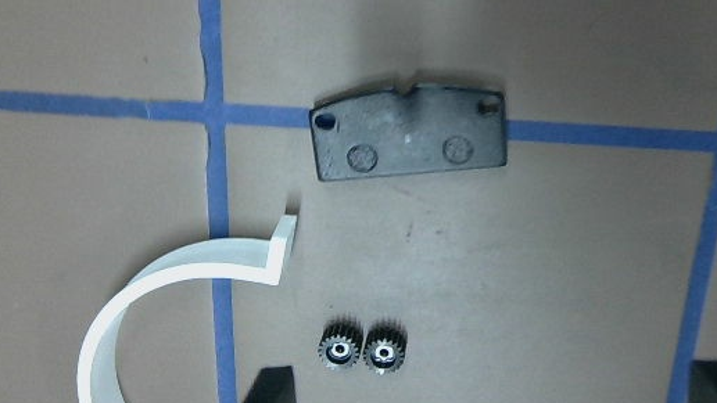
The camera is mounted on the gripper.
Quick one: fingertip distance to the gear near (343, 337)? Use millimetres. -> Around 179 mm.
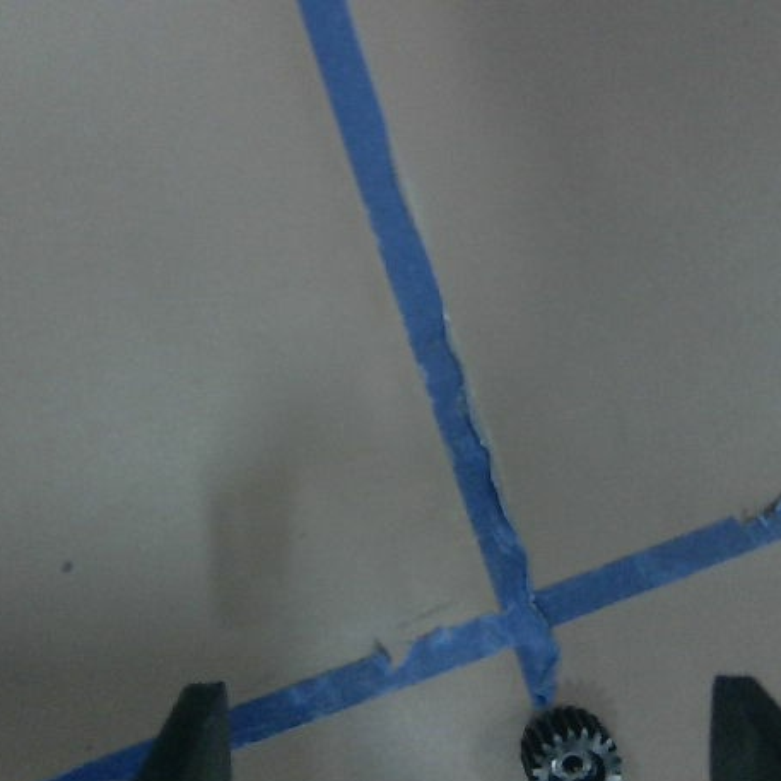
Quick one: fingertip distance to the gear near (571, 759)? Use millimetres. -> Around 42 mm.
